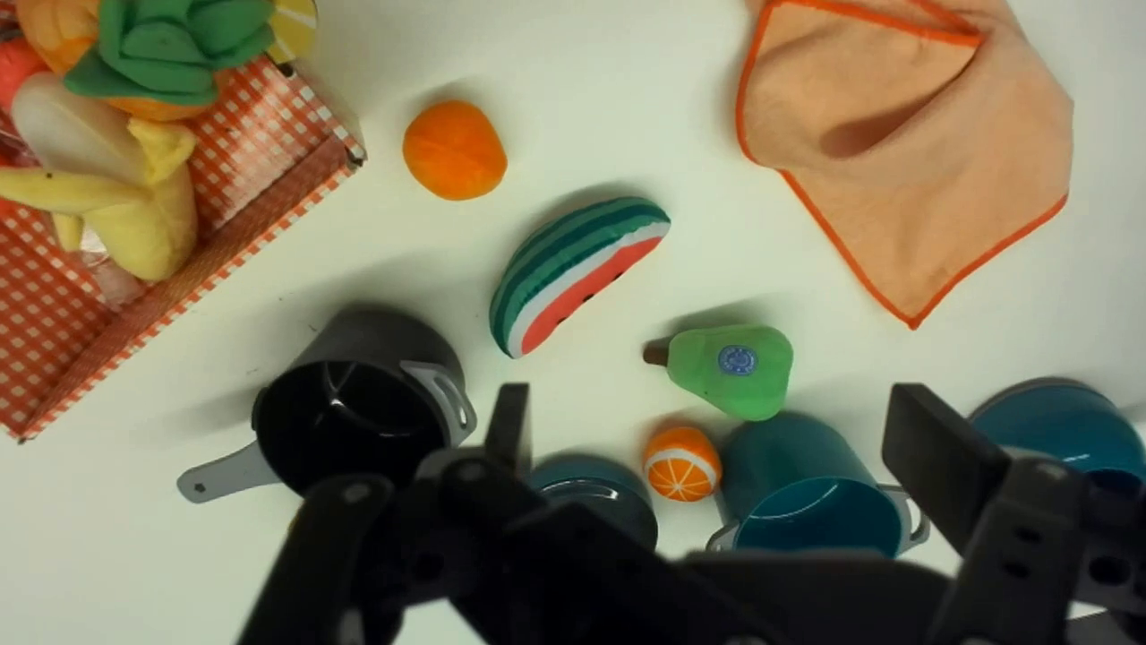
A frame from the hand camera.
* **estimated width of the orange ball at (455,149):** 5.2 centimetres
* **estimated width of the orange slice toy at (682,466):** 5.4 centimetres
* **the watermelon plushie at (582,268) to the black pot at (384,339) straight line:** 12.5 centimetres
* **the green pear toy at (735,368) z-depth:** 41.5 centimetres
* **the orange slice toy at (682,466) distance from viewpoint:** 47.3 centimetres
